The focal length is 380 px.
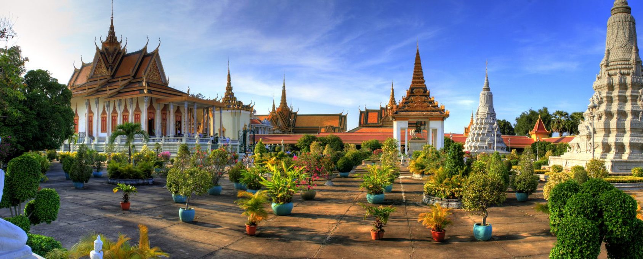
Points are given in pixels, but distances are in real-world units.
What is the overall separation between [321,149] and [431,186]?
19.0 meters

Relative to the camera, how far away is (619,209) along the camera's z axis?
4.57m

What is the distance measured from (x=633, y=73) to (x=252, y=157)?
22477 millimetres

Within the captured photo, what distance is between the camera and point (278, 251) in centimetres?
653

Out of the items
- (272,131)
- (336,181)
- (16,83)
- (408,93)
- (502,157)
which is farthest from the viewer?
(272,131)

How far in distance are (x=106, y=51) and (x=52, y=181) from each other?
2843 centimetres

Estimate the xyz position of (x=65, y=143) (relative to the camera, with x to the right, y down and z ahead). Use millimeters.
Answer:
(-23454, 1256, 34656)

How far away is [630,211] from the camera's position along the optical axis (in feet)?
15.0

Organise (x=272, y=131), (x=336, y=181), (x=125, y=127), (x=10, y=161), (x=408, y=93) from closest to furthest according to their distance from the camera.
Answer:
(x=10, y=161), (x=336, y=181), (x=125, y=127), (x=408, y=93), (x=272, y=131)

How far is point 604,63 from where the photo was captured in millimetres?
20547

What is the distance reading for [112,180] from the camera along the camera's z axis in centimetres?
1506

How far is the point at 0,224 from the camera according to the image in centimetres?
285

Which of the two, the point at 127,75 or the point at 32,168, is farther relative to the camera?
the point at 127,75

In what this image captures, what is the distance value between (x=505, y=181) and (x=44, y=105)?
61.3 feet

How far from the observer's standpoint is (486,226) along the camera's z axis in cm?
723

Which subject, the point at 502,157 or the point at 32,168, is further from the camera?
the point at 502,157

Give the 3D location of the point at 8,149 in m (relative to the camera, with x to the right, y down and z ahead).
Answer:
(-10.50, 0.67, 12.71)

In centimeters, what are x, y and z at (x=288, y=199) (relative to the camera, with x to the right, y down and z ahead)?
(-84, 176, 955)

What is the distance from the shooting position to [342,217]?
9320mm

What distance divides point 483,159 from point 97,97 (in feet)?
113

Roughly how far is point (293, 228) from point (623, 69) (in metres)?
21.1

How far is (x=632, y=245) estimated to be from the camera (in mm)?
4578

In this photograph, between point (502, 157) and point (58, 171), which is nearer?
point (58, 171)
